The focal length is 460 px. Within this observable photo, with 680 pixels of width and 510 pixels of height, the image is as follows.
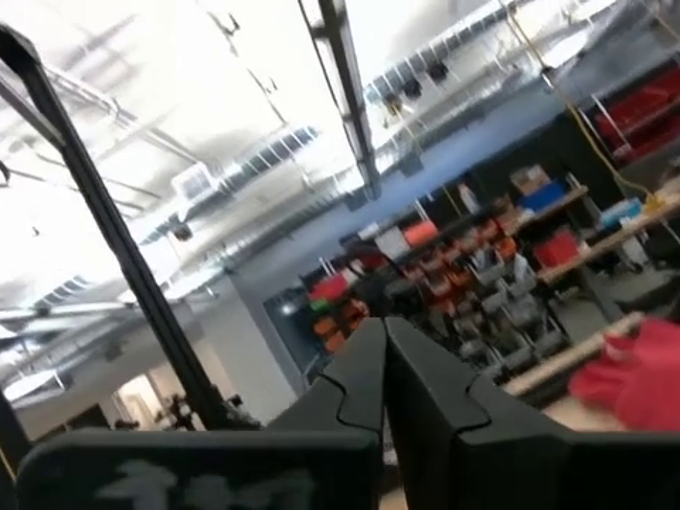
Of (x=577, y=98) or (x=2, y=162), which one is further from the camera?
(x=577, y=98)

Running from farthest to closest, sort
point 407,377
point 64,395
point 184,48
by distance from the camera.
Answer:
point 64,395, point 184,48, point 407,377

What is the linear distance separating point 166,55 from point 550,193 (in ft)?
11.97

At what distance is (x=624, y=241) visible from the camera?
7.284 feet

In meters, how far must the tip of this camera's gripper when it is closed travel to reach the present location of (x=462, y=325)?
0.57

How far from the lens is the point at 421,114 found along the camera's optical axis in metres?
4.54

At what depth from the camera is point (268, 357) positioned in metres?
4.86

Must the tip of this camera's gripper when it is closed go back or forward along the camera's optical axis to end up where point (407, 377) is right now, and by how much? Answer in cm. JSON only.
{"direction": "back", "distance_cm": 3.0}

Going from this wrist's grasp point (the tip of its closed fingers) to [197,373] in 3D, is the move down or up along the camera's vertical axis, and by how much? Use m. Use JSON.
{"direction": "down", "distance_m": 0.185}

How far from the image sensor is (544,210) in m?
4.52

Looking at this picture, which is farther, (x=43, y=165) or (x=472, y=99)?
(x=472, y=99)

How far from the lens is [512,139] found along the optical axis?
4689 mm

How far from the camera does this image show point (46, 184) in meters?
3.21

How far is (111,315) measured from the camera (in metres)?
4.86

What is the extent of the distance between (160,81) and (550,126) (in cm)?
370.5

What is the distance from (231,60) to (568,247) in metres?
2.35

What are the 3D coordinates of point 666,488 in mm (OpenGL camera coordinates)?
(25, -18, -35)

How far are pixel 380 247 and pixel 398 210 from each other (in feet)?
7.75

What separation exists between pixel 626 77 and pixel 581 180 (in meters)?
1.10

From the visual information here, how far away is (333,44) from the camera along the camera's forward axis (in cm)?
315.5

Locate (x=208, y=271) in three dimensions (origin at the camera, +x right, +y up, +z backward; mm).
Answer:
(-1466, -183, -5113)

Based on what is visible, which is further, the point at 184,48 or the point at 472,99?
the point at 472,99

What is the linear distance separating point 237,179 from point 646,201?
3163mm

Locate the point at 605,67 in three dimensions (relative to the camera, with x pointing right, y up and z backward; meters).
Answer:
(2.623, 1.853, -4.534)

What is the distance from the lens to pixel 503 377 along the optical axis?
87.10 inches

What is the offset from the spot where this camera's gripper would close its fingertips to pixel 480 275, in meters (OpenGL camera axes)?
(0.715, -0.087, -2.256)

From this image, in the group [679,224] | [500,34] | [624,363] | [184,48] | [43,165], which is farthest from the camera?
[500,34]
